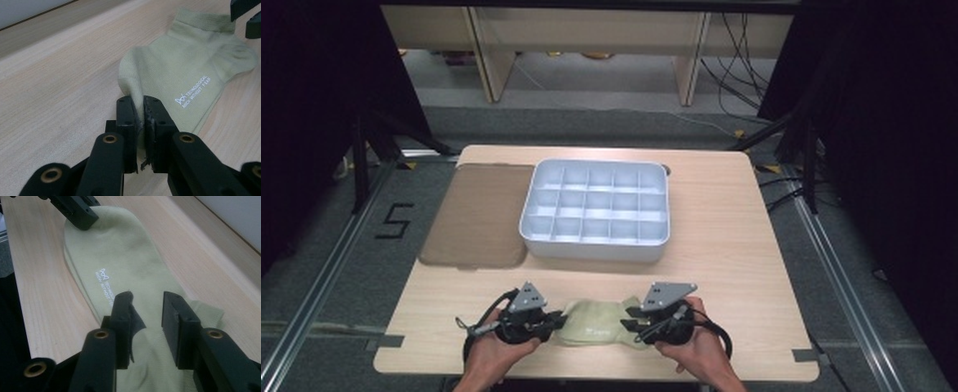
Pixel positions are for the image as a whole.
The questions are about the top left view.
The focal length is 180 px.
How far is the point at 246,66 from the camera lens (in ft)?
0.616

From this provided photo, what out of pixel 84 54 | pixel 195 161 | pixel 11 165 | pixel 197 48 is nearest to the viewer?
pixel 195 161

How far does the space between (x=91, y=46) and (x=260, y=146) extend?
17.1cm

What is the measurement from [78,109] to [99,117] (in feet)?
0.056

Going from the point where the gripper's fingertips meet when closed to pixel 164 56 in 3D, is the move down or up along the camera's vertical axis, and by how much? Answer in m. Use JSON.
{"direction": "up", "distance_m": 0.048}

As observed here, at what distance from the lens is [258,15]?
0.446ft

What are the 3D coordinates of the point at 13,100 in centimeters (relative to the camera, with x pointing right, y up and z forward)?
(-8.8, -0.2, 12.9)

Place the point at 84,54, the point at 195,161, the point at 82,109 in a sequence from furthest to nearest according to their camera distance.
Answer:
the point at 84,54, the point at 82,109, the point at 195,161

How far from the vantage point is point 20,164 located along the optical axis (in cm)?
11.1

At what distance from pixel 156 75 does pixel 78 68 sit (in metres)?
0.070

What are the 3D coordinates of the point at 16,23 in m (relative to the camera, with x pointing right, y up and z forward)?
(-0.109, 0.072, 0.164)

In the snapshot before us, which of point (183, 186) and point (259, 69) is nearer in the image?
point (183, 186)

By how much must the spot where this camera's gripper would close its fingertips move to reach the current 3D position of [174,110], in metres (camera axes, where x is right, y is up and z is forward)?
(0.029, -0.002, 0.027)

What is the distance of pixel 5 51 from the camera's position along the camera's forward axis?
0.148 meters

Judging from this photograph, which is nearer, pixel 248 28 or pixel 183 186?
pixel 183 186

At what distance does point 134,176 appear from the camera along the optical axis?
117mm

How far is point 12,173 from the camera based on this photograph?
108mm

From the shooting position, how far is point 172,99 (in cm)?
14.9

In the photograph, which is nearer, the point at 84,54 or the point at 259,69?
the point at 84,54

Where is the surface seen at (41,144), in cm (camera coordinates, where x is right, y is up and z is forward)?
(-6.2, -3.2, 11.9)

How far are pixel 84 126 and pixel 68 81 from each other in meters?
0.043

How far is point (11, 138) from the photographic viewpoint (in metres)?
0.117

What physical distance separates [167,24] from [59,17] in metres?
0.118

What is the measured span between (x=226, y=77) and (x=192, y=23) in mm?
70

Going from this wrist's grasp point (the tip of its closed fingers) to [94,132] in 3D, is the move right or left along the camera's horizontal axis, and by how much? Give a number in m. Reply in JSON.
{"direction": "left", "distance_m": 0.032}

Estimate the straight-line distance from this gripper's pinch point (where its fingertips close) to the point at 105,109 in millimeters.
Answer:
36

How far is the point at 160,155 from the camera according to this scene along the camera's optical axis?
7.8cm
